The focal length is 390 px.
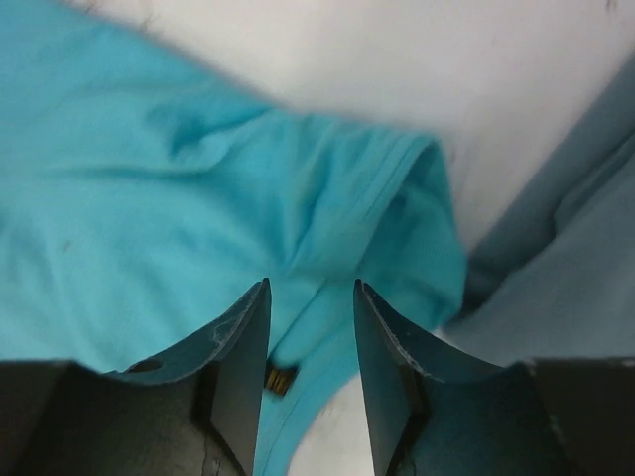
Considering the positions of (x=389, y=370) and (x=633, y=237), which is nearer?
(x=389, y=370)

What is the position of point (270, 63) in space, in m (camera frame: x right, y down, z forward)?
(-0.019, -0.074, 0.163)

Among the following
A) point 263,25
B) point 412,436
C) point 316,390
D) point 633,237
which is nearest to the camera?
point 412,436

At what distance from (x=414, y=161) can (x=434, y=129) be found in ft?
0.067

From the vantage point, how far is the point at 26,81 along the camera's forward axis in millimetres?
181

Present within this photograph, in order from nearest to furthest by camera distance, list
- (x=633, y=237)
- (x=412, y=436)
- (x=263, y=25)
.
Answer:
(x=412, y=436), (x=633, y=237), (x=263, y=25)

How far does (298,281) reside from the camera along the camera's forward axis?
0.570 feet

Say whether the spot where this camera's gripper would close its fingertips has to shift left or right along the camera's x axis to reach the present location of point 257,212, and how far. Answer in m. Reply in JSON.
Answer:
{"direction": "left", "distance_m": 0.024}

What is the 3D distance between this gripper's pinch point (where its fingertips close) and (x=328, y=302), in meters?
0.029

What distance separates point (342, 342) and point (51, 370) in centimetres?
15.7

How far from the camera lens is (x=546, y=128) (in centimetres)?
15.2

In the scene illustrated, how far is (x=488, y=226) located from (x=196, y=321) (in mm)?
141

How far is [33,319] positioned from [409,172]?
20.9cm

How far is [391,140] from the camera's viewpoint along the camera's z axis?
0.500 feet

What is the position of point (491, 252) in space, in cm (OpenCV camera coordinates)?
(7.4, 0.6, 16.3)

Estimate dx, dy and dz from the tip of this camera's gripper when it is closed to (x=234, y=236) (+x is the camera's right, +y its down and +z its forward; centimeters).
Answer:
(-3.4, -2.2, 2.3)

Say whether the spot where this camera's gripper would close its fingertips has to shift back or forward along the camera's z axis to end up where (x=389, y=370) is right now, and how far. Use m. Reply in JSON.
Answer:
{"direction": "back", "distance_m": 0.072}

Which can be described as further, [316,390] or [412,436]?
[316,390]

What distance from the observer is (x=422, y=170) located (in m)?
0.157

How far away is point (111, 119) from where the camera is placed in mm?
173

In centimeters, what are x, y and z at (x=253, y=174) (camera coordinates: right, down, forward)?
(-2.7, -2.8, 16.9)

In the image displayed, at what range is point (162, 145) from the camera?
0.549 feet

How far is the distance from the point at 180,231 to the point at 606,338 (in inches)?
6.79

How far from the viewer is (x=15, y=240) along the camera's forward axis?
0.197 meters

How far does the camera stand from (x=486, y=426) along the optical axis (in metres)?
0.042

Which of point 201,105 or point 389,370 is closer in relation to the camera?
point 389,370

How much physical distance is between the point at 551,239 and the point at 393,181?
67 millimetres
